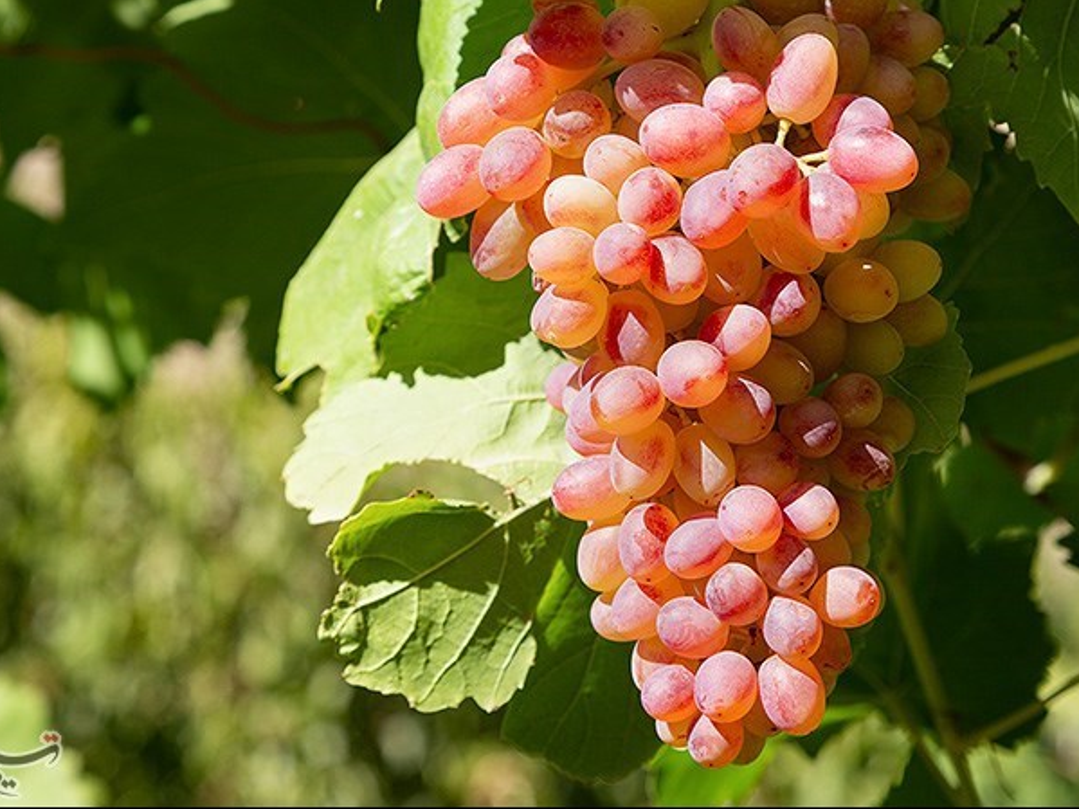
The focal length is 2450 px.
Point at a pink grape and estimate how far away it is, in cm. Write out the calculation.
Pixel: (685, 139)
Endpoints: (642, 127), (730, 152)
Size in the image = sqrt((730 - 642)**2 + (152 - 127)**2) = 91 px
True size ~ 1.9 cm
Depth = focal length * true size / size in the image = 2450 * 1.9 / 91 = 51.2 cm
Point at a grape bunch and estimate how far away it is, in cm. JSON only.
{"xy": [719, 303], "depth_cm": 53.1}
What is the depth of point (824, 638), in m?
0.53
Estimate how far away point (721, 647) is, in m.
0.53
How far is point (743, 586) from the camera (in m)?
0.52
